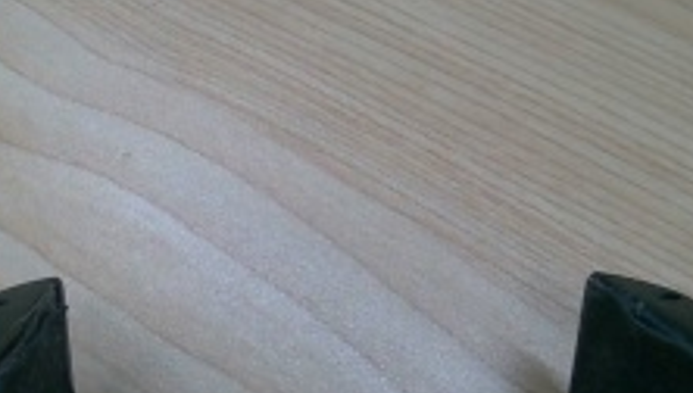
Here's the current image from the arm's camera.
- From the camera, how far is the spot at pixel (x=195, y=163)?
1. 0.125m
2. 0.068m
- 1
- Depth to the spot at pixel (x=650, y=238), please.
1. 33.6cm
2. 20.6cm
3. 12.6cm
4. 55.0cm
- 3
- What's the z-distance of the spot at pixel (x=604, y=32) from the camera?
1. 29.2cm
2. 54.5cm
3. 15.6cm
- 3
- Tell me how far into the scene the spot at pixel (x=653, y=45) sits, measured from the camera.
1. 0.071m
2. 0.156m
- 2
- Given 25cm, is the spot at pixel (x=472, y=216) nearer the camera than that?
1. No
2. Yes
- 2
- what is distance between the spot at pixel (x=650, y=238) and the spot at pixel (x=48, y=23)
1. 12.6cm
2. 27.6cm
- 1
